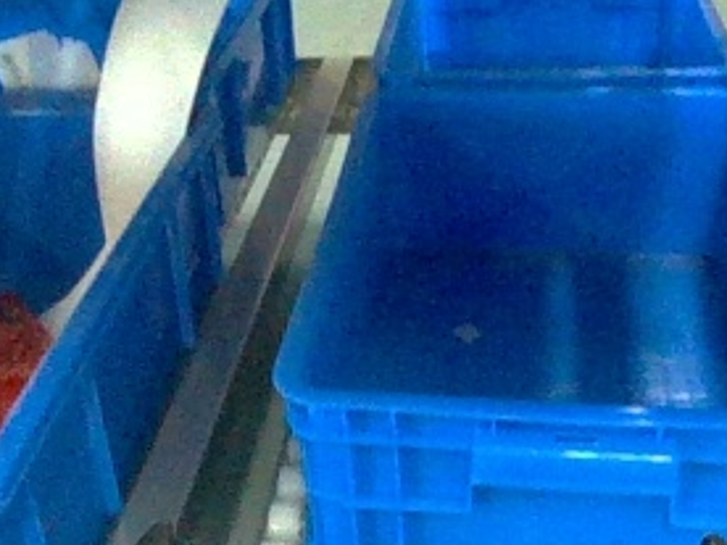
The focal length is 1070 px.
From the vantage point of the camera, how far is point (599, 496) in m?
0.570

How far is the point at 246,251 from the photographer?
0.999 m

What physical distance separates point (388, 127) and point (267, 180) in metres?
0.268

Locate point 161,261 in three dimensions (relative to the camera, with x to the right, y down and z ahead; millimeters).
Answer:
(-151, -8, 797)

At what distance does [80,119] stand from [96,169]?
1.89 inches

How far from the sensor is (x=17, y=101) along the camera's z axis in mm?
961

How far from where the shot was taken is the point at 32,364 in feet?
2.743

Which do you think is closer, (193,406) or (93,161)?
(193,406)

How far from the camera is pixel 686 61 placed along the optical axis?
1.108 meters

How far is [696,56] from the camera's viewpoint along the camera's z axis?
1.059 m

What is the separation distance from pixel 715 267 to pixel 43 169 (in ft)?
1.976

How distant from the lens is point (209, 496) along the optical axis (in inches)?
29.22

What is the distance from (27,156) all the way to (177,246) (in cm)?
22.7

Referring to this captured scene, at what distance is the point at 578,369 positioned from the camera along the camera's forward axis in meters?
0.838

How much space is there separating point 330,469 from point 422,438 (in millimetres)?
61

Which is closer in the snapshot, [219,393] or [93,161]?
[219,393]

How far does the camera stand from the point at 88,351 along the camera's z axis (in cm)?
62.5

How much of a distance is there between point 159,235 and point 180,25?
7.96 inches

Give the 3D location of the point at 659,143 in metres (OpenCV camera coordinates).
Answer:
(0.251, -0.109, 0.906)

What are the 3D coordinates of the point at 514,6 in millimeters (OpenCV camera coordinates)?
(185, -326, 1308)
